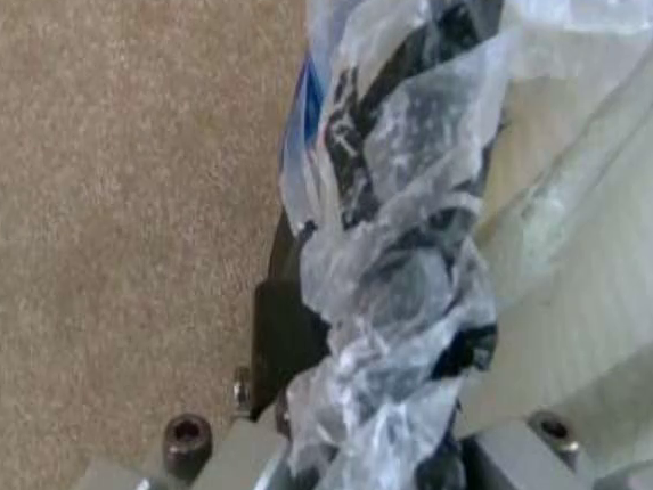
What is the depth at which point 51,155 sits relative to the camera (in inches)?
12.01

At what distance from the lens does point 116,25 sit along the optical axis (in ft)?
1.067

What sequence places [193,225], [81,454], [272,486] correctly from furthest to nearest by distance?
1. [193,225]
2. [81,454]
3. [272,486]

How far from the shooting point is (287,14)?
355 mm

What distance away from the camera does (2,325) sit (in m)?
0.286

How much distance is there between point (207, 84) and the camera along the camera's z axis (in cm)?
33.5

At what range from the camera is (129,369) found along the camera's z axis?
301mm

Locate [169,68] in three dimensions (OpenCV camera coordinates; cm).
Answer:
(-9.6, -8.0, 33.0)

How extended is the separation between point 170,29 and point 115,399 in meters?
0.169

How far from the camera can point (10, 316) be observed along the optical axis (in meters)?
0.288

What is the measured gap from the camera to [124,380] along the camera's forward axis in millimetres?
299

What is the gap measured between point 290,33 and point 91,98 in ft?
0.411

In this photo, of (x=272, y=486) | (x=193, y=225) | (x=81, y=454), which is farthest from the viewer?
(x=193, y=225)

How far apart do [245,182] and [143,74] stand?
0.078m

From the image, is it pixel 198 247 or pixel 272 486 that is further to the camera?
pixel 198 247

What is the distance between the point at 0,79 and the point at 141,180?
0.091 meters

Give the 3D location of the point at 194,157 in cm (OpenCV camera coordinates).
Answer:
(-7.9, -3.9, 32.7)

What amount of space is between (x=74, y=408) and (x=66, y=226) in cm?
7.7

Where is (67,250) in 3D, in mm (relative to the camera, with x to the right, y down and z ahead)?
(-146, 2, 300)

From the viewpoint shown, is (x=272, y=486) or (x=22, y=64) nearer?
(x=272, y=486)

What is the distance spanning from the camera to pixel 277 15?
0.352 metres

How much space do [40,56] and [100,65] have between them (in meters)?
0.034

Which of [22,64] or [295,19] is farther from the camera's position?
[295,19]
